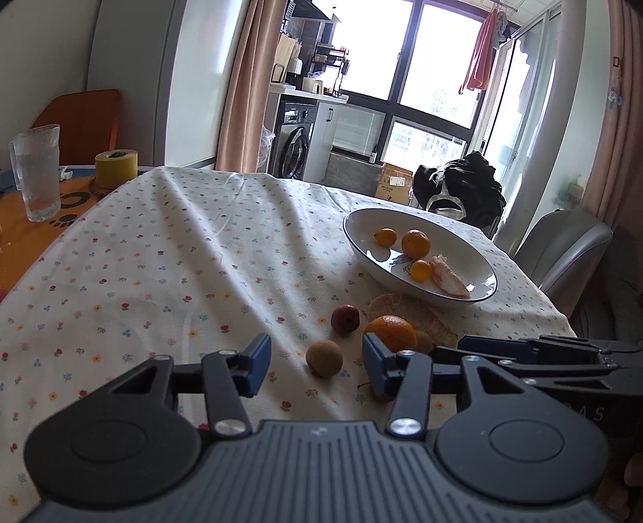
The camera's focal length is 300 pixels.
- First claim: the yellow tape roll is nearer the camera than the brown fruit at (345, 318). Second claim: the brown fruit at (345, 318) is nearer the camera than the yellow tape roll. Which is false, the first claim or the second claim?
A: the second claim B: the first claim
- B
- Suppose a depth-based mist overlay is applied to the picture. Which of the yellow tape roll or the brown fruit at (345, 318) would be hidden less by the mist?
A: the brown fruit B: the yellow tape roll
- A
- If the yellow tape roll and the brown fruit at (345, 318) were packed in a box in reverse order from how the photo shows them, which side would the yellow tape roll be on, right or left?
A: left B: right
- B
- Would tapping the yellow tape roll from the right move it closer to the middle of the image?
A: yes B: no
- B
